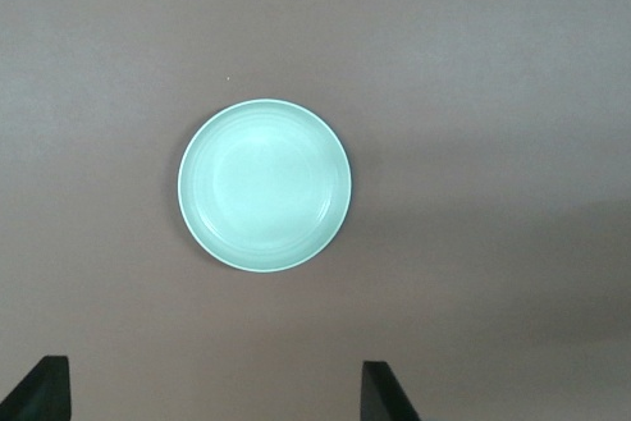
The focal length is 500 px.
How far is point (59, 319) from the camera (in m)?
0.556
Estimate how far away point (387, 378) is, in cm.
12.7
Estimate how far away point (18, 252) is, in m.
0.545
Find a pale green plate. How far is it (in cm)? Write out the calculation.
Pixel: (264, 177)
Endpoints: (178, 186), (350, 186)
Span in pixels = 350 − 178 = 172 px
Physical span ≈ 18.0 cm
Distance from the camera = focal length × physical span ÷ span in pixels = 500 × 18.0 ÷ 172 = 52.3 cm
